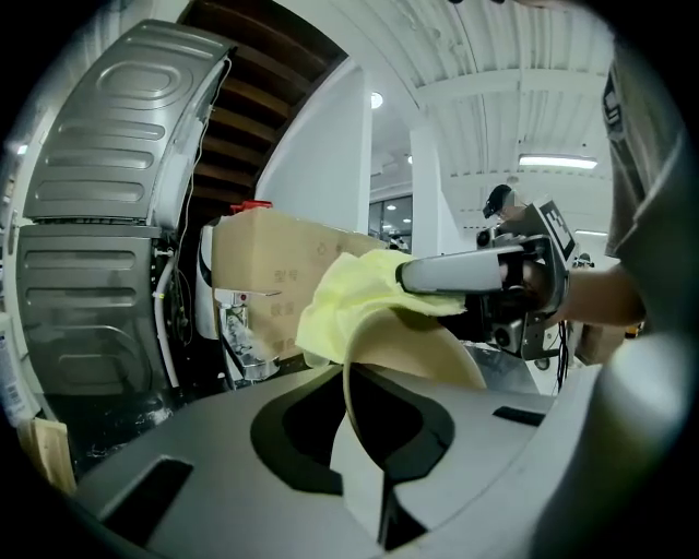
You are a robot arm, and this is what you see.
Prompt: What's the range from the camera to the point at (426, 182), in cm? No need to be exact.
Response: 135 cm or so.

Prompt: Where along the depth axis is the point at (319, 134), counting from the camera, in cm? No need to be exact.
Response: The depth is 103 cm.

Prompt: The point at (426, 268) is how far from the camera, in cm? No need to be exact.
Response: The depth is 11 cm.

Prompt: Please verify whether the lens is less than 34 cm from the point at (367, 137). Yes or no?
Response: No.

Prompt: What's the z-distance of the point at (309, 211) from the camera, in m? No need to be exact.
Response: Estimated at 1.07 m.

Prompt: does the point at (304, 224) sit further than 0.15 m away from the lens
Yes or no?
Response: Yes.

